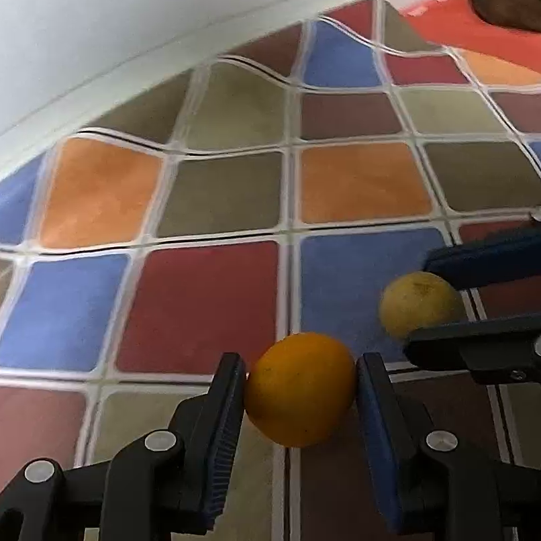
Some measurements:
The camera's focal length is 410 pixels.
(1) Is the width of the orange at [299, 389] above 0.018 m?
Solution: Yes.
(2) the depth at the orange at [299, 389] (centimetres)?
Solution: About 11 cm from the camera.
